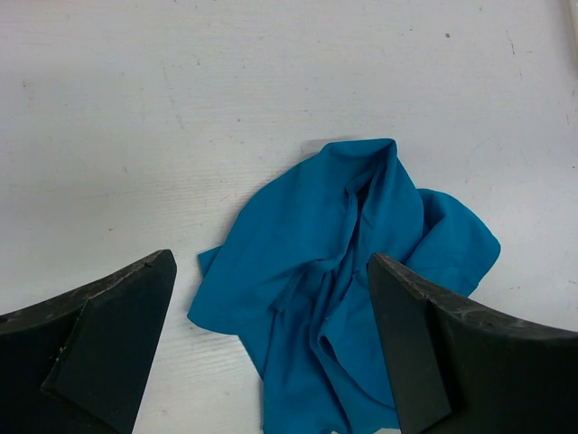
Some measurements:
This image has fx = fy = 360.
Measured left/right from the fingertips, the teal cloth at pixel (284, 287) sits 0.6 cm to the right.
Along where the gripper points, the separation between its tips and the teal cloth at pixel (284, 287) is 6.5 cm.
